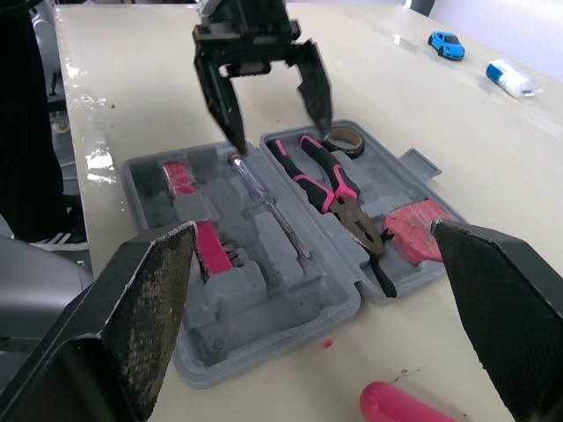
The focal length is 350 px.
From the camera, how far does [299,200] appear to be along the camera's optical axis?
0.28 meters

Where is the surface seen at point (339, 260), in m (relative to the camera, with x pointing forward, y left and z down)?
(0.246, -0.042, 0.037)

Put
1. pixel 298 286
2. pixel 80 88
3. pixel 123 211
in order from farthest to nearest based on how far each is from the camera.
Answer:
1. pixel 80 88
2. pixel 123 211
3. pixel 298 286

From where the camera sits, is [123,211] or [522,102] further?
[522,102]

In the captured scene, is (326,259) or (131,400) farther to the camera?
(326,259)

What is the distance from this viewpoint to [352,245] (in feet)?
0.85

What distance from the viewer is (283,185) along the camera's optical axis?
29.5 cm

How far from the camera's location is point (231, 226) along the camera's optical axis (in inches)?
10.57

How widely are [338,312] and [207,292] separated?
0.08 meters

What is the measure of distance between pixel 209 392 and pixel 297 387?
49 millimetres

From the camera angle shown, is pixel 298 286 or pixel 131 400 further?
pixel 298 286

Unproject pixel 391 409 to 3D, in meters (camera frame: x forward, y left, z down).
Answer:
(0.184, -0.060, 0.108)

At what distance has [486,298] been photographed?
7.5 centimetres

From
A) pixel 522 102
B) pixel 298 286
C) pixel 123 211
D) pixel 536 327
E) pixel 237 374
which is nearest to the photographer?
pixel 536 327

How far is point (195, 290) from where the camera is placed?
0.22 m

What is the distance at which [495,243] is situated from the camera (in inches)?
2.87

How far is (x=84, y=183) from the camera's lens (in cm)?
30.2

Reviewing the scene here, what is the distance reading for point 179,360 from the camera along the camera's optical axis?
0.19 meters

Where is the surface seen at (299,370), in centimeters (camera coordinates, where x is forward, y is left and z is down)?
(20.2, -1.1, 9.5)

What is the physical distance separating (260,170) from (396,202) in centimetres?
12.1

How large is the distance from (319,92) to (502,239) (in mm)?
204
